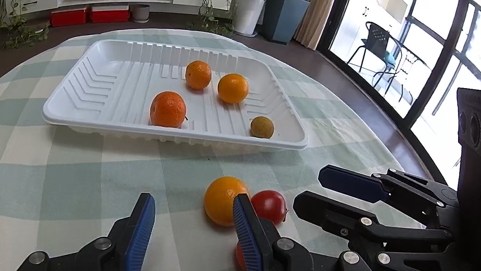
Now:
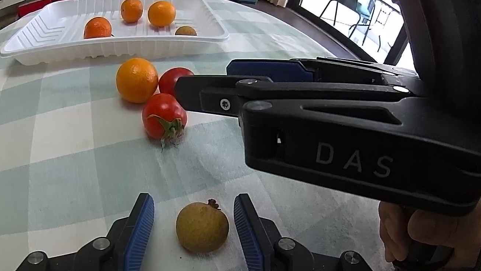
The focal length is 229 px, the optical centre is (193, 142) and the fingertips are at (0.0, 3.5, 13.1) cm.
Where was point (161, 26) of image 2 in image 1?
[230, 103]
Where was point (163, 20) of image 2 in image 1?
[235, 97]
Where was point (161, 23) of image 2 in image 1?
[231, 100]
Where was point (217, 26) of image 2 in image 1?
[294, 120]
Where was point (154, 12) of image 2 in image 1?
[226, 87]
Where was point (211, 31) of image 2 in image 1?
[288, 126]
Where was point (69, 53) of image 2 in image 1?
[134, 135]
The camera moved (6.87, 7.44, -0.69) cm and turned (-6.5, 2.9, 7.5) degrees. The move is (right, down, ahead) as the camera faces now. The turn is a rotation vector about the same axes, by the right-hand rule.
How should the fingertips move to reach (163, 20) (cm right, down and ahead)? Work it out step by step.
Match in image 1: (235, 97)
Lens distortion: too large to triangulate
Depth ≈ 27.6 cm
Right of the camera ≈ -4.0 cm
Down from the camera ≈ -16.5 cm
From the fingertips = (right, down, depth) - fingertips = (-4.0, -16.5, 27.6) - (0.0, 3.5, 13.1) = (-4.0, -20.0, 14.5) cm
Would closing now pinch that exact spot? no
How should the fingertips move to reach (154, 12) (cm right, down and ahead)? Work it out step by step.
Match in image 1: (226, 87)
Lens distortion: too large to triangulate
Depth ≈ 27.0 cm
Right of the camera ≈ -5.2 cm
Down from the camera ≈ -17.4 cm
From the fingertips = (right, down, depth) - fingertips = (-5.2, -17.4, 27.0) - (0.0, 3.5, 13.1) = (-5.2, -20.9, 13.9) cm
Would closing now pinch that exact spot? no
